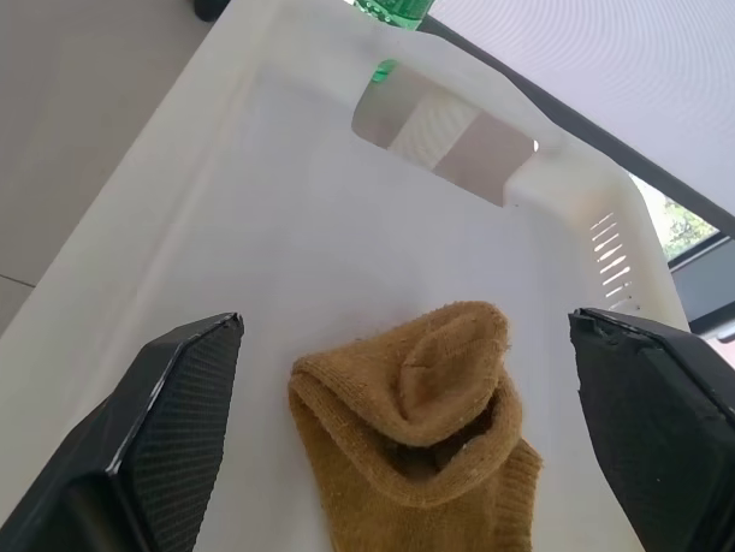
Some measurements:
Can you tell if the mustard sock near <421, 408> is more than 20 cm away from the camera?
No
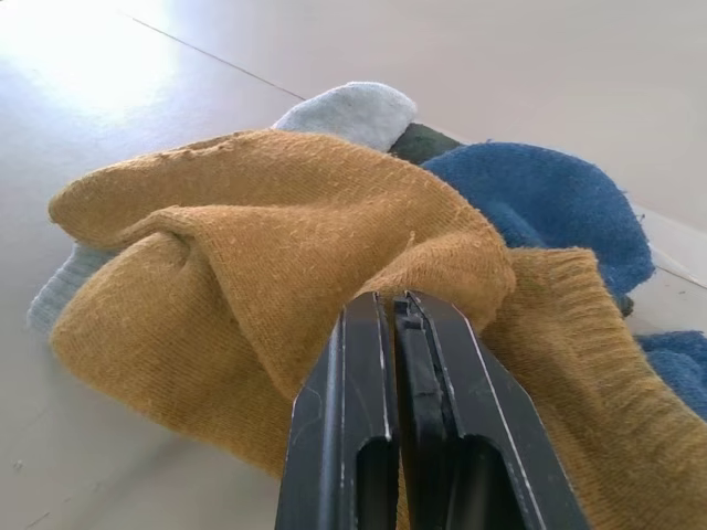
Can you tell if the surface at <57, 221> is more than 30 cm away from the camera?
No
